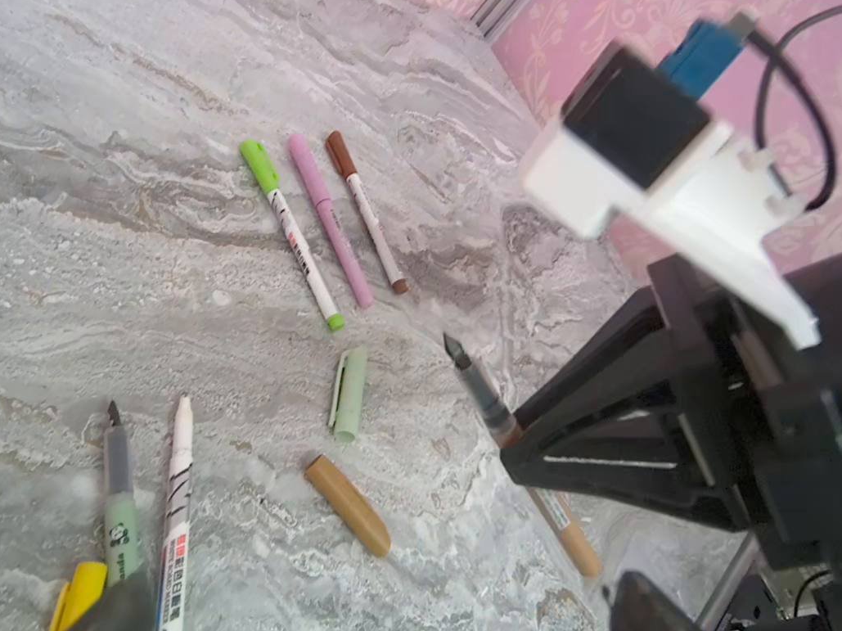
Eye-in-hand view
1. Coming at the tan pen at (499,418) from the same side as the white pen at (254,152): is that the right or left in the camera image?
Left
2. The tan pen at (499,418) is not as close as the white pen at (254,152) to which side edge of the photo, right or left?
Left
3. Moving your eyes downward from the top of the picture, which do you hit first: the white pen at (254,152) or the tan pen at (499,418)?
The white pen
